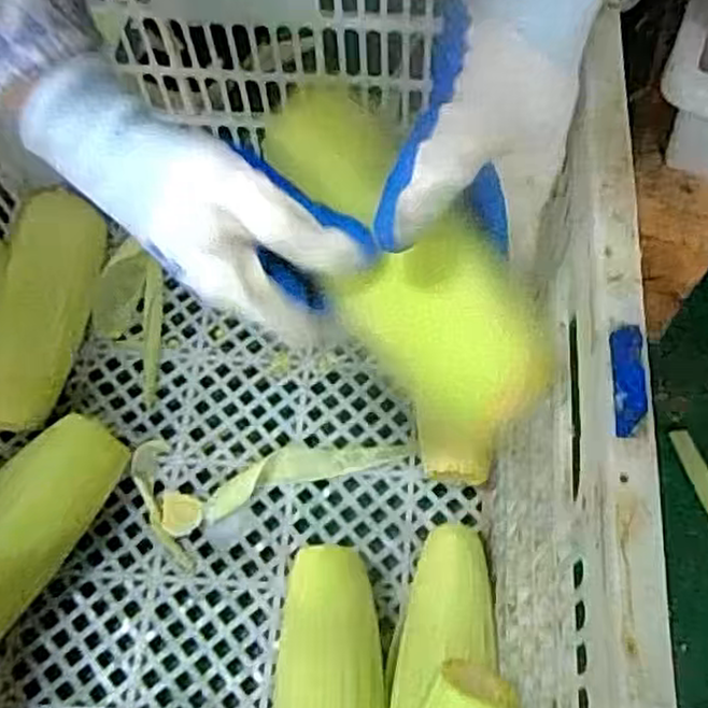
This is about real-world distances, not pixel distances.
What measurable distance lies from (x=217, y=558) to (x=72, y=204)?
30.9 centimetres

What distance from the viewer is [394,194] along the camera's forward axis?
27.5 centimetres

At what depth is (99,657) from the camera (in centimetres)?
51.1

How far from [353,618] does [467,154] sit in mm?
309

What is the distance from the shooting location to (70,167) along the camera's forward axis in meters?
0.332

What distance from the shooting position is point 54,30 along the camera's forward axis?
321 mm

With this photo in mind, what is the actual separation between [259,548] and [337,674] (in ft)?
0.413

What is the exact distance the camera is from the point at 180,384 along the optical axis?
605 millimetres

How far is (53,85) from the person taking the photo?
12.66 inches

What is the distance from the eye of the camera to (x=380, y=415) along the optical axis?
1.902 feet

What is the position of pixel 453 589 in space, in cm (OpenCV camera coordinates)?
(6.5, 15.1, 46.7)

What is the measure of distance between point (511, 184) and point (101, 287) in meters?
0.427

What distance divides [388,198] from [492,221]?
0.211 feet

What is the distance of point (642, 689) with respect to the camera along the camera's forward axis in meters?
0.201

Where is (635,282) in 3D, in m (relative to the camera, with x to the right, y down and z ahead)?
(0.102, -0.025, 0.264)

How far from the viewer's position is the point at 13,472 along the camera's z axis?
1.666ft

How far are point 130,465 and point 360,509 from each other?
17.4 cm

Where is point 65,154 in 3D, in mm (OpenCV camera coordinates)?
(-119, -82, 330)
